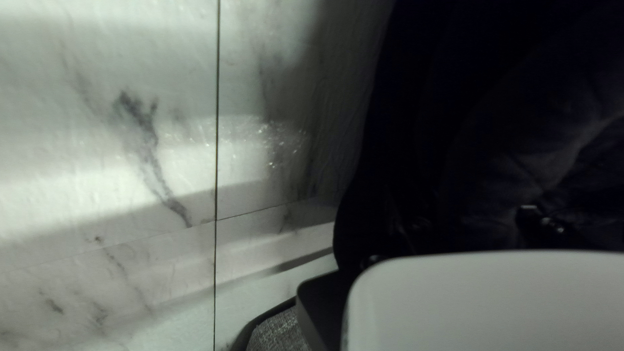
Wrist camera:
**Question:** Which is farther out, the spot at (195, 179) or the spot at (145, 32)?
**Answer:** The spot at (195, 179)

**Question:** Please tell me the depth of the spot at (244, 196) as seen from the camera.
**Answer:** 6.5 in

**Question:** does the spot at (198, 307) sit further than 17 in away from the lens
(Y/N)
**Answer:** N

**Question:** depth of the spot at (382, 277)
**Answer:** 3.0 in

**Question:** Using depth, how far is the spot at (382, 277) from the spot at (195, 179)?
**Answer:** 3.8 in

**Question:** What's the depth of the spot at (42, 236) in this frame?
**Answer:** 5.0 in

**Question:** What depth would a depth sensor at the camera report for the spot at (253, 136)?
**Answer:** 5.7 in

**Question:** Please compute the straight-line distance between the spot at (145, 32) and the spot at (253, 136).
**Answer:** 2.2 in

